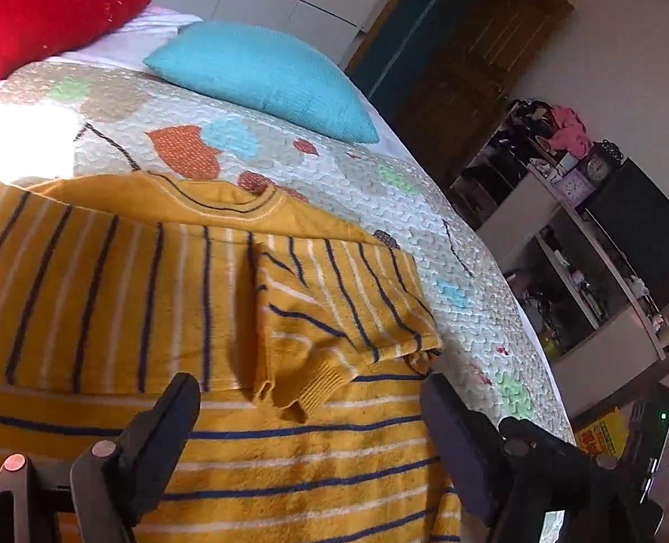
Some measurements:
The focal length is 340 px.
**Question:** Say how far the spot at (521, 368) is from the spot at (173, 41). In m, please. No need to be exact. Leave out the unit.
**Answer:** 0.73

**Question:** So how far away from us is the spot at (218, 418) in this picture, in m? No need to be exact. Leave out the unit.
**Answer:** 0.20

**Question:** How far is the spot at (105, 72) from me, looking through this camera, in m? No need to be exact. Leave out the unit.
**Answer:** 0.39

**Question:** If you stretched a string from the spot at (105, 72) straight to the spot at (538, 370), how long would it be, in m? No need to be exact. Leave out the unit.
**Answer:** 0.85

**Question:** Kindly provide the distance between the spot at (522, 213) and the spot at (218, 418). In m, please. No need to be exact. Leave out the unit.
**Answer:** 1.85

**Question:** Find the distance between the spot at (538, 370) and the camera. In m, please. No need to be exact. Leave out the unit.
**Answer:** 0.47

**Question:** I'd like to know which is nearer the camera: the spot at (236, 348) or the spot at (522, 213).
**Answer:** spot at (236, 348)

